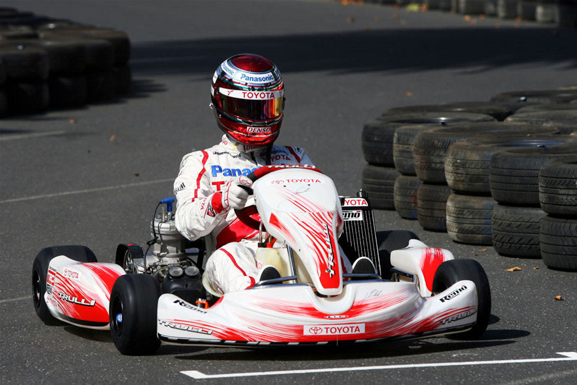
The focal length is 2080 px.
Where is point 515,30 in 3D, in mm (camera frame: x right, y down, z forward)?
(5150, -3678, 47250)

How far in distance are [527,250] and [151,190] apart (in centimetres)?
649

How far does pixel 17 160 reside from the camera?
2284 cm

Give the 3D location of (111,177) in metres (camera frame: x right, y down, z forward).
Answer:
(-1.77, -0.15, 20.77)

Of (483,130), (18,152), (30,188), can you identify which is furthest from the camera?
(18,152)

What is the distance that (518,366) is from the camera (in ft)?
29.3

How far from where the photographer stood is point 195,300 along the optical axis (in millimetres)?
9977

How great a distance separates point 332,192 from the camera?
9508 mm

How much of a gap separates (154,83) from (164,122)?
28.0ft

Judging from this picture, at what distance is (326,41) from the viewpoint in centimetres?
4634

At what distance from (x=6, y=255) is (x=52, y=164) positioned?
7.90m

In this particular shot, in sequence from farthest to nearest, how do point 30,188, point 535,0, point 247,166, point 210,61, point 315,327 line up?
point 535,0 > point 210,61 > point 30,188 > point 247,166 > point 315,327

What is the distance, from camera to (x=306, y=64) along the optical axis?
127 feet

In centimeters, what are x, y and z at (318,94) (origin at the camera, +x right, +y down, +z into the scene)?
(46, -149, 3162)

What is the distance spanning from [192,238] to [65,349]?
0.85m

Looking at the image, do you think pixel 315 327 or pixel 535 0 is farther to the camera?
pixel 535 0

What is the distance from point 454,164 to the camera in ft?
47.4

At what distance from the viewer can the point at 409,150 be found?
16.3 metres

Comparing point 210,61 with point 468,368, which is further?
point 210,61

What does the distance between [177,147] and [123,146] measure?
70cm

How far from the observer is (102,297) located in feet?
32.9

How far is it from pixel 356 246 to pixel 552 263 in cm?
258
